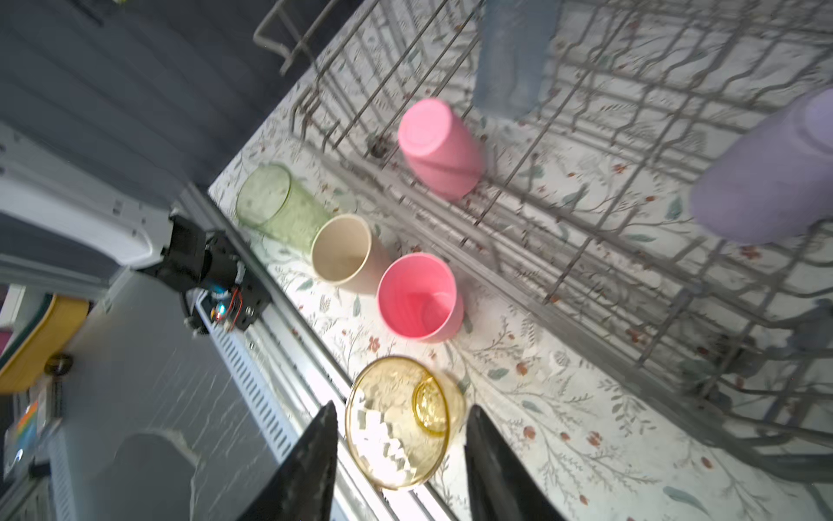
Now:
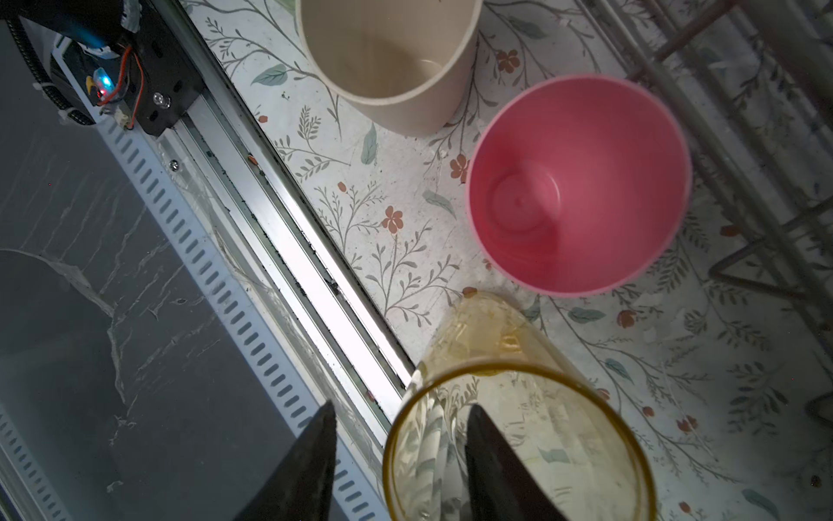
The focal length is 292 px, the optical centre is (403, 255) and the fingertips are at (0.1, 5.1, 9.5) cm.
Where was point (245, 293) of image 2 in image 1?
[287, 420]
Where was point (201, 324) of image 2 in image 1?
[257, 455]
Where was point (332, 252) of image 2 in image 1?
[342, 375]
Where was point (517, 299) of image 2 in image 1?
[454, 374]
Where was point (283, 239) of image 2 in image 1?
[312, 375]
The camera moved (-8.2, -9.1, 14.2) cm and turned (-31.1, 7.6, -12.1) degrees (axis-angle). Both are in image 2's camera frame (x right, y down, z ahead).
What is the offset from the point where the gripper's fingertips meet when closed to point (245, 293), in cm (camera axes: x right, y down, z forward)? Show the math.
Match in image 1: (287, 420)
Lens distortion: small, but non-square pixels can throw off triangulation
Depth by eye ≈ 26.7 cm
Right of the camera ≈ -14.5 cm
Down from the camera ≈ 3.2 cm
From the fingertips = (right, down, depth) - fingertips = (-14.5, 3.2, 26.7) - (0.1, 5.1, 9.5) = (-14.6, -1.9, 17.2) cm
Would closing now pinch that exact spot? no
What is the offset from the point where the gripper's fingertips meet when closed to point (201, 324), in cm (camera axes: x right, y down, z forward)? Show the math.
Match in image 1: (257, 455)
Lens distortion: small, but non-square pixels can throw off triangulation
Depth by eye ≈ 28.0 cm
Right of the camera ≈ -19.4 cm
Down from the camera ≈ 6.2 cm
From the fingertips = (right, down, depth) - fingertips = (-19.4, 6.2, 28.0) - (0.1, 5.1, 9.5) = (-19.5, 1.1, 18.5) cm
Would closing now pinch that exact spot? no
